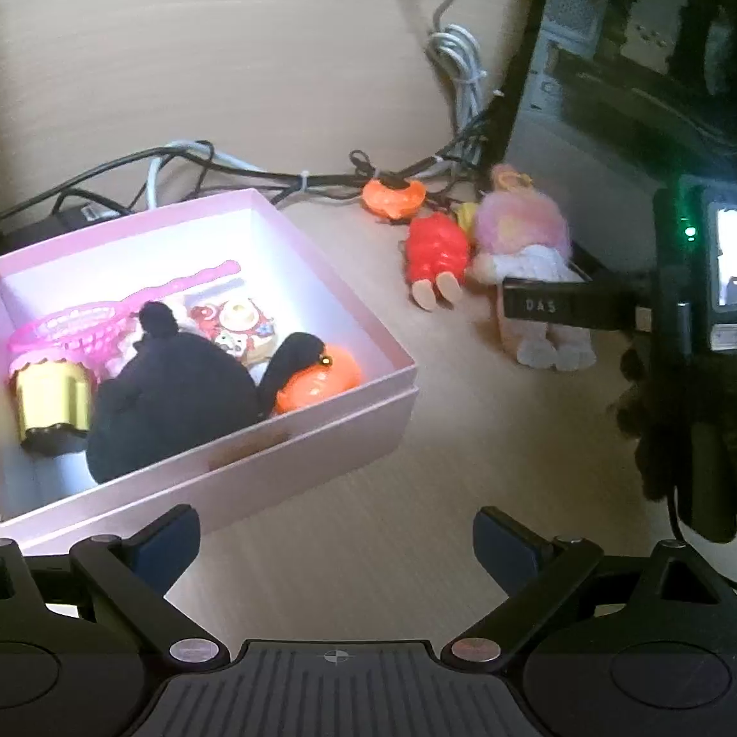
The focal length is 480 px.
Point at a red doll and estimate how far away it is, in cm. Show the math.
Pixel: (434, 246)
Opposite edges: (406, 262), (468, 262)
Size in the image = 468 - 406 = 62 px
True size ≈ 4.6 cm
Depth = focal length × true size / size in the image = 480 × 4.6 / 62 = 35.6 cm
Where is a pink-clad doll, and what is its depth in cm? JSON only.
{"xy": [519, 231], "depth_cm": 33.1}
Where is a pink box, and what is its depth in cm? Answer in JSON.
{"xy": [281, 471], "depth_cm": 21.2}
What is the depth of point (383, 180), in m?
0.43
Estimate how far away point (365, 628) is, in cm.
19.8
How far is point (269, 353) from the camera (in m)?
0.29
